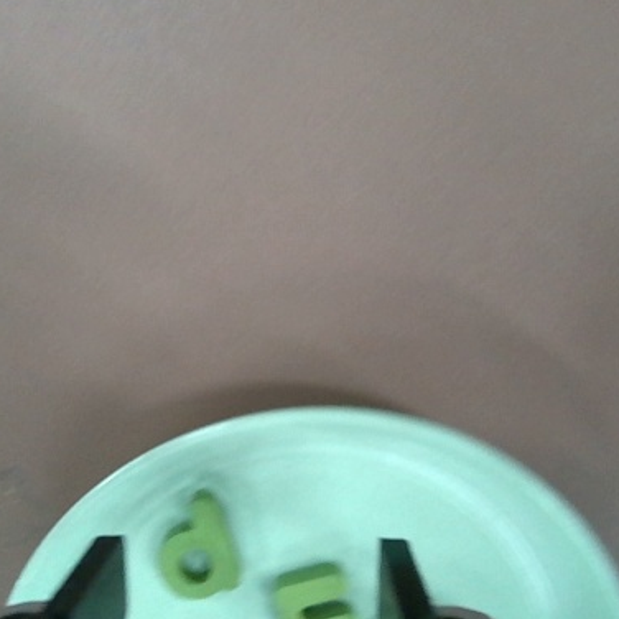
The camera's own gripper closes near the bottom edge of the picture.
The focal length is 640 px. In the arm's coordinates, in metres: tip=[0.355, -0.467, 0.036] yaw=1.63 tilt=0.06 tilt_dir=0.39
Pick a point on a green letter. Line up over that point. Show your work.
Green letter: at (198, 555)
Going straight down, the gripper lands at: (254, 535)
Offset right in the picture ~ -0.017 m
Offset up in the picture ~ -0.006 m
Picture right, in the arm's axes = (cos(yaw), sin(yaw)) = (cos(1.63), sin(1.63)) = (-0.059, 0.998)
Picture up, in the arm's axes = (-sin(yaw), cos(yaw)) = (-0.998, -0.059)
Move = offset right * picture right + offset up * picture up = -0.017 * (-0.059, 0.998) + (-0.006) * (-0.998, -0.059) = (0.007, -0.017) m
Goal = tip + move = (0.355, -0.467) + (0.007, -0.017) = (0.362, -0.484) m
Distance to move = sqrt(0.007**2 + (-0.017)**2) = 0.018 m
Lined up already (within 0.02 m)? 0.018 < 0.02, so yes
